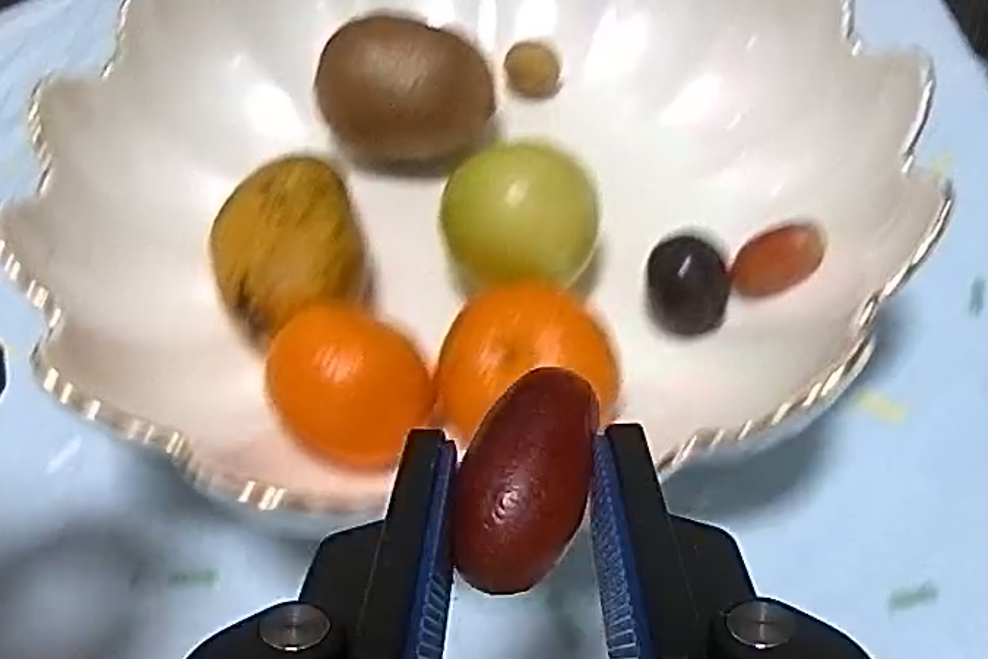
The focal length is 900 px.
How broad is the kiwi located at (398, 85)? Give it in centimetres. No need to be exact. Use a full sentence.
A gripper closing on the kiwi located at (398, 85) needs an opening of about 6 cm.
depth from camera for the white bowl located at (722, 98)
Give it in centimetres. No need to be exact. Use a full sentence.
The white bowl located at (722, 98) sits 32 cm from the camera.
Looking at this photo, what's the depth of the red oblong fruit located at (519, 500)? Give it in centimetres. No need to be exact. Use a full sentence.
The red oblong fruit located at (519, 500) has a depth from the camera of 11 cm.
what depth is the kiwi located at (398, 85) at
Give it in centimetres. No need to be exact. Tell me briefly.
The kiwi located at (398, 85) sits 30 cm from the camera.
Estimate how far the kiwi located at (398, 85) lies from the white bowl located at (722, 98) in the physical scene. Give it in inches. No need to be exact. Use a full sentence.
The Euclidean distance from the white bowl located at (722, 98) to the kiwi located at (398, 85) measures 5 in.
